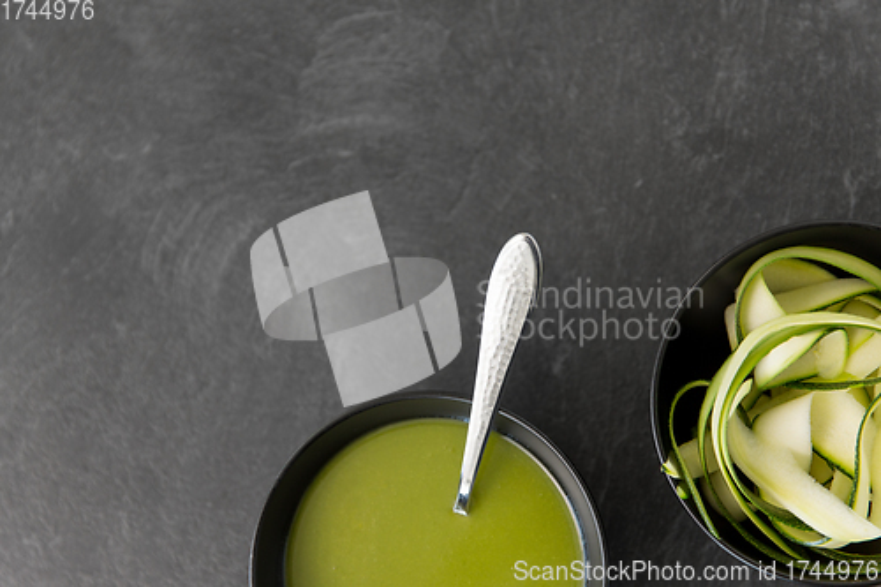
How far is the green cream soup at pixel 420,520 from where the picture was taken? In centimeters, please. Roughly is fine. 54 cm
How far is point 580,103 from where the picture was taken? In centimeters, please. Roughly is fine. 60 cm
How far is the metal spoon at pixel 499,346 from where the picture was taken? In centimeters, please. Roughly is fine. 50 cm
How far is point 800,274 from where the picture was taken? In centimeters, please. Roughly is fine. 54 cm
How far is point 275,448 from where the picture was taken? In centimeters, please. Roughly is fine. 59 cm
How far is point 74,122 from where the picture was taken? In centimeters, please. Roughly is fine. 63 cm
